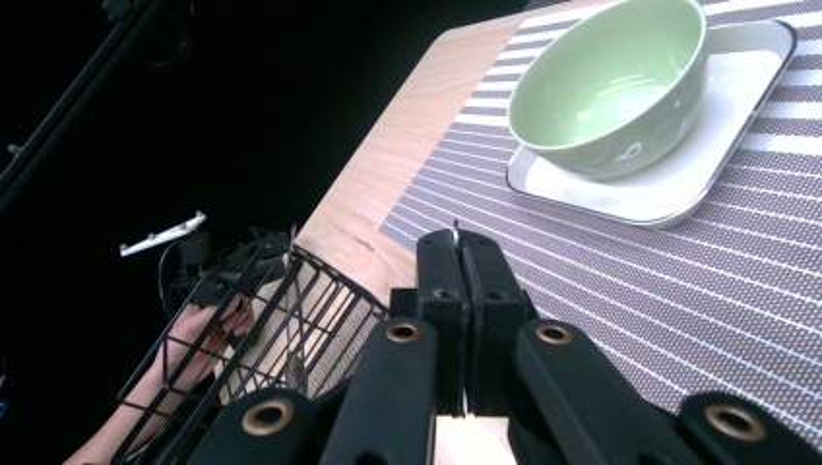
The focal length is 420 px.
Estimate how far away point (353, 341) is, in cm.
39.5
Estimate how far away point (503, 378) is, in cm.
8.1
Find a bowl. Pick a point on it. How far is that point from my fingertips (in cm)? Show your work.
Where the fingertips would meet: pixel (443, 257), depth ≈ 11.2 cm
Bowl: pixel (603, 105), depth ≈ 31.2 cm
Ahead = object depth - fingertip depth = 31.2 - 11.2 = 20.0 cm
Right of the fingertips ≈ 13.5 cm
Down from the fingertips ≈ -10.1 cm
Total distance = √(ahead² + right² + down²) = √(20.0² + 13.5² + (-10.1)²) = 26.2 cm
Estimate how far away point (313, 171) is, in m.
1.25
